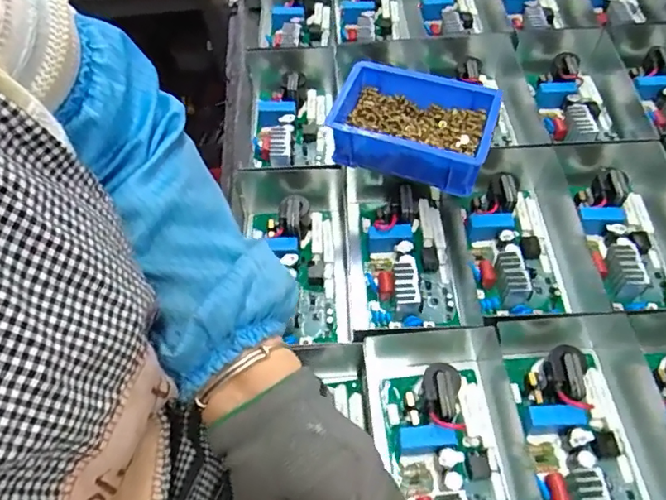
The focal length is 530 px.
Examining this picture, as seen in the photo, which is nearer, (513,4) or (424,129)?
(424,129)

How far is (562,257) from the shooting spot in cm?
55.4

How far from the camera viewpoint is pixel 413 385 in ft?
1.487

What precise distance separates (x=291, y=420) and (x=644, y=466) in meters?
0.322

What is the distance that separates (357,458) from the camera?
11.49 inches

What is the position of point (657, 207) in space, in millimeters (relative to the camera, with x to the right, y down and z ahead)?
(347, -46, 564)

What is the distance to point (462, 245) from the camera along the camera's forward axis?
0.527m

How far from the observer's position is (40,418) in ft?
0.607

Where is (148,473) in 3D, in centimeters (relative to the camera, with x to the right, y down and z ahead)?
(-9.3, 11.3, 27.5)

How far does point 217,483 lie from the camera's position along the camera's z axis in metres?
0.354

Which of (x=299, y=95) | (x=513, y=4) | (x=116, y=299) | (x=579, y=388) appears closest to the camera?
(x=116, y=299)

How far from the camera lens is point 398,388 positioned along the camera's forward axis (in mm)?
456

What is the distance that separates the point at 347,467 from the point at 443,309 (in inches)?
9.25

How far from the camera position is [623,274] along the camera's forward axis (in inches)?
18.91

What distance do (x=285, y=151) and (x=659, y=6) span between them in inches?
23.89

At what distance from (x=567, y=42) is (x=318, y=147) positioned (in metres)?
0.346

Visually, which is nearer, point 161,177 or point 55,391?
point 55,391

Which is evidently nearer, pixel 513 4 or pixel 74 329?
pixel 74 329

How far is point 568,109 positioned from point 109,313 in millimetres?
547

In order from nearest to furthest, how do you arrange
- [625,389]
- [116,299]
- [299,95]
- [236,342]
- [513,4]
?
1. [116,299]
2. [236,342]
3. [625,389]
4. [299,95]
5. [513,4]

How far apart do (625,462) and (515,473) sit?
8.5 cm

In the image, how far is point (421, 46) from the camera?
2.141 feet

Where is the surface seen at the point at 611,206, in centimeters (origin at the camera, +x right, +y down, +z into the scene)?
(27.2, -4.3, 51.6)
